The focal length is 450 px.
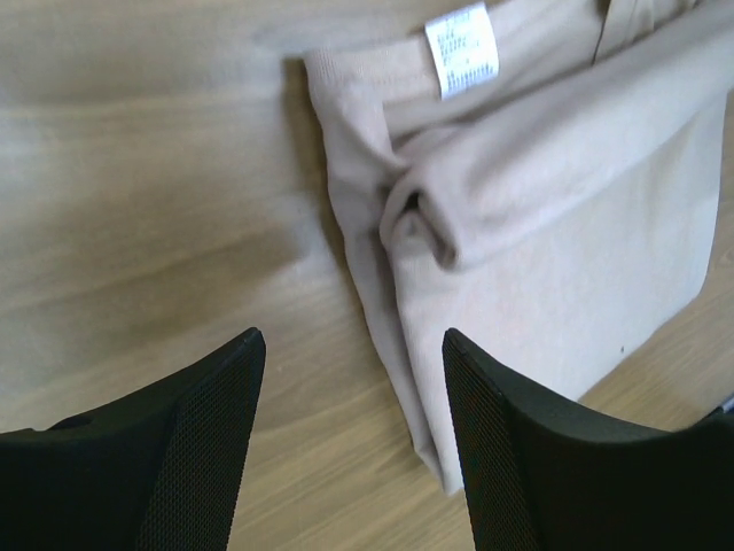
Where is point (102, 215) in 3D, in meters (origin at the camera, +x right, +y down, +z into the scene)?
(-0.088, -0.022, 0.147)

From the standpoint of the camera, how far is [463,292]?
199 millimetres

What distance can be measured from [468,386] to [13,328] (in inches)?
5.68

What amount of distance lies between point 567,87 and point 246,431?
0.583ft

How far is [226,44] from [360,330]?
12.9cm

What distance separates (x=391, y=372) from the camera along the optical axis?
0.229 m

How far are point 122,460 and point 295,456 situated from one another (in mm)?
162

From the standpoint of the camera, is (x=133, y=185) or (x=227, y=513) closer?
(x=227, y=513)

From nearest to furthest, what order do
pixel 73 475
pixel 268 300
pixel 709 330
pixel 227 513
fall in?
pixel 73 475, pixel 227 513, pixel 268 300, pixel 709 330

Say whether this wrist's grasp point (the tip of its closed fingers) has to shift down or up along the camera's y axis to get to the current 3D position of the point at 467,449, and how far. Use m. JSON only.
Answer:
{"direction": "down", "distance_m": 0.023}

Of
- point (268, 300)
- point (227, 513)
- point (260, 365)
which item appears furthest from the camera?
point (268, 300)

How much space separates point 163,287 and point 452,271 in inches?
4.09

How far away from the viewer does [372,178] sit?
161 mm

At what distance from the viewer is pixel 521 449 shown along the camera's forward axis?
7.2cm

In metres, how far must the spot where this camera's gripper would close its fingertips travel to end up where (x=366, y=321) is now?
0.065

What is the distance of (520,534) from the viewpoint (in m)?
0.074

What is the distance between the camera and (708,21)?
211mm

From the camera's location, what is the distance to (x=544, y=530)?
66 mm

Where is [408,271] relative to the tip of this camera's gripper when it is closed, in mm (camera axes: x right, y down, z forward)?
(21, -22, 24)

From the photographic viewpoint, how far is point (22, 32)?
0.125 meters

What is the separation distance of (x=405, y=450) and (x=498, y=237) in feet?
0.514

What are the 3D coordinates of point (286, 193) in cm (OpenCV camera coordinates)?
(-3.3, -3.4, 17.6)

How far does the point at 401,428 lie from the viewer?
0.815 feet

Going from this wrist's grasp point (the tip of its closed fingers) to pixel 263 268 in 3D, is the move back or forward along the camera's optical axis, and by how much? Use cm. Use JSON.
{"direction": "forward", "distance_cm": 3.1}

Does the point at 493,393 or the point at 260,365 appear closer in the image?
the point at 493,393

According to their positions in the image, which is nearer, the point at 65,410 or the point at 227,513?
the point at 227,513

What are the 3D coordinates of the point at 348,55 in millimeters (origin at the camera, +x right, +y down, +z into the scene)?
(-8, -86, 170)
